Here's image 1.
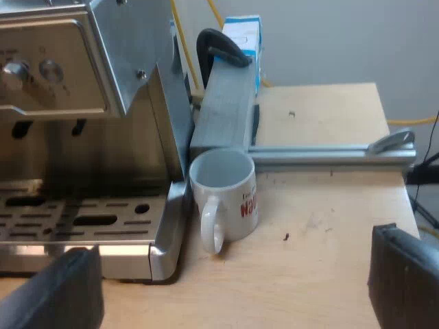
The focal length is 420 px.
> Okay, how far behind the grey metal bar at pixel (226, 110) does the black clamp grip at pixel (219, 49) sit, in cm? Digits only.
13.4
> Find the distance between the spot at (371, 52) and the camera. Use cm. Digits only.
124.2
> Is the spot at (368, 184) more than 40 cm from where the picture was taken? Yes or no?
yes
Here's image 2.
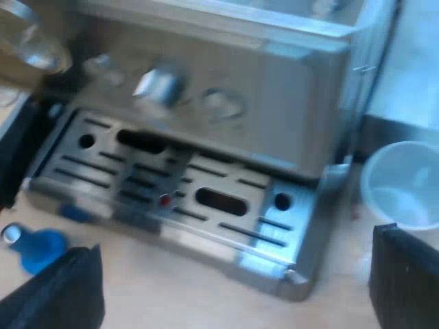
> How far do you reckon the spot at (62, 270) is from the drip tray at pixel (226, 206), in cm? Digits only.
32.5
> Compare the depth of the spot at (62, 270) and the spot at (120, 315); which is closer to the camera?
spot at (62, 270)
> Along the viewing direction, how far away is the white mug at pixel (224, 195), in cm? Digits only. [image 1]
48.9
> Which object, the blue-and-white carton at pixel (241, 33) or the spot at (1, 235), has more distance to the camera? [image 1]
blue-and-white carton at pixel (241, 33)
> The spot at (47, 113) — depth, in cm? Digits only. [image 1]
38.2
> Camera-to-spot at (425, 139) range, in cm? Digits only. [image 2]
40.1
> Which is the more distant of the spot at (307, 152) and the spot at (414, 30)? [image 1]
spot at (414, 30)
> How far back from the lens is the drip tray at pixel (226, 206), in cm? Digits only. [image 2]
40.8
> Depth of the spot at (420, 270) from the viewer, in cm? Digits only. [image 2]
8.2
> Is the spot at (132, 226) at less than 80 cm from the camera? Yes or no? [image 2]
yes
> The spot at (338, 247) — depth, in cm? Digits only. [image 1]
51.9
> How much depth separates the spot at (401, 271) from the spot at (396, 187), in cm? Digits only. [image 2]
31.4
